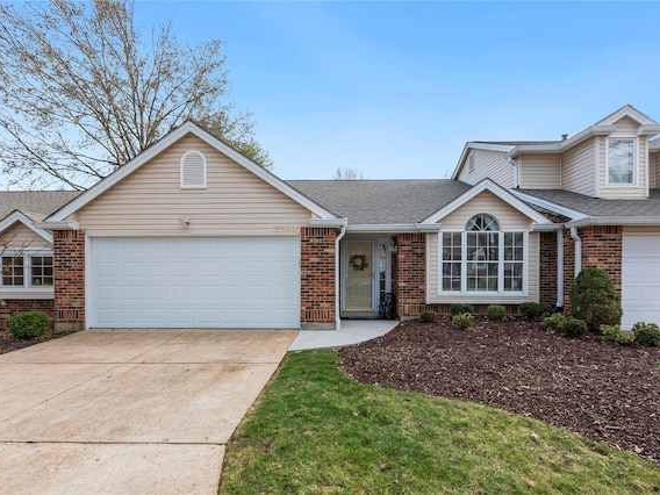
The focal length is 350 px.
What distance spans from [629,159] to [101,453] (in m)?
13.7

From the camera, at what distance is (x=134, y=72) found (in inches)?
597

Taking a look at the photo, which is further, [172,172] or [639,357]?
[172,172]

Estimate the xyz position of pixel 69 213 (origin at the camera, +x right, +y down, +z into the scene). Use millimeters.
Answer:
(-6447, -848, 8804)

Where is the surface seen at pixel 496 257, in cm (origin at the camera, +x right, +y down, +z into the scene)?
(462, 27, 952)

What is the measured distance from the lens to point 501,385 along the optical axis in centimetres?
488

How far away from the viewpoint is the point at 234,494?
2.68 meters

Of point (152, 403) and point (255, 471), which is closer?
point (255, 471)

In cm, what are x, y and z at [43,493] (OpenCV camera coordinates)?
(-226, 194, 282)

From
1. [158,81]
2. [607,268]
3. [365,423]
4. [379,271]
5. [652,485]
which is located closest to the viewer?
[652,485]

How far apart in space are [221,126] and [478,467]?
57.8ft

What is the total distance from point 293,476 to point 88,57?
56.3ft

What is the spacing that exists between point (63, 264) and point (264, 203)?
528 centimetres

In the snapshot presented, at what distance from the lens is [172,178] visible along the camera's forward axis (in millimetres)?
8845

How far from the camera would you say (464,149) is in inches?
595

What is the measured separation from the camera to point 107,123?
49.9 feet

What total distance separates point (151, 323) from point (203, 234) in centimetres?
268

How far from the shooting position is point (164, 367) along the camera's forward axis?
6.04 m

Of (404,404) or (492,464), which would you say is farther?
(404,404)

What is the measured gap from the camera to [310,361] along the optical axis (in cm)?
609

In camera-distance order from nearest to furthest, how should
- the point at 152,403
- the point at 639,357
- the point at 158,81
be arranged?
the point at 152,403
the point at 639,357
the point at 158,81

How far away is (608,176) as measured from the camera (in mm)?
10122

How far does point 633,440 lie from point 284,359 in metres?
4.86
